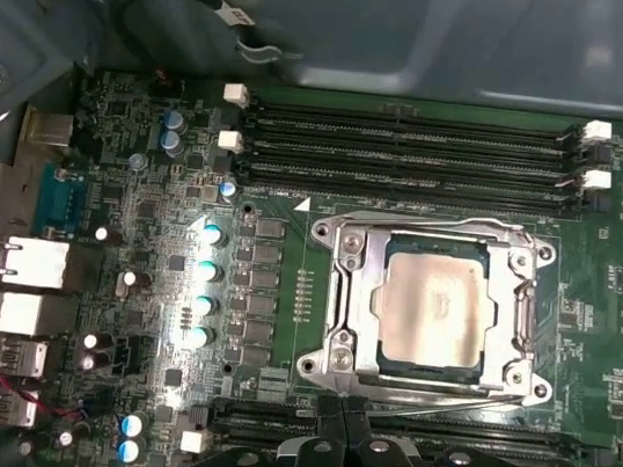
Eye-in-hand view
Seen from the camera, the surface at <613, 240> lies at a depth of 19.4 centimetres.
From the lens, the surface at <125, 465> is about 17.8 centimetres away.
From the viewpoint of this photo, the surface at <148, 387> is 18.3 centimetres away.
As far as I can tell, the surface at <176, 71> is 20.1 centimetres from the camera.
